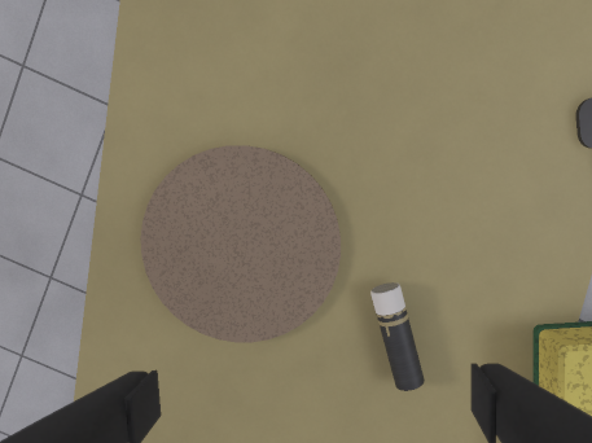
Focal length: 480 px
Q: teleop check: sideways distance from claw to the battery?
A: 3.4 cm to the right
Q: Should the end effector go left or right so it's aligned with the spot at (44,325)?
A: Left
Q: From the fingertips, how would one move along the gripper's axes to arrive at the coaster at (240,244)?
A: 4.0 cm to the left, then 2.6 cm up, then 9.8 cm forward
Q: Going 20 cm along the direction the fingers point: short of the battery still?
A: No
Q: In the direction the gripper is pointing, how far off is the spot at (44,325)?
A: Roughly 10.2 cm
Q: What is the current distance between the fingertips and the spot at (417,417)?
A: Roughly 13.3 cm
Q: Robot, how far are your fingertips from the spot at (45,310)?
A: Roughly 17.3 cm
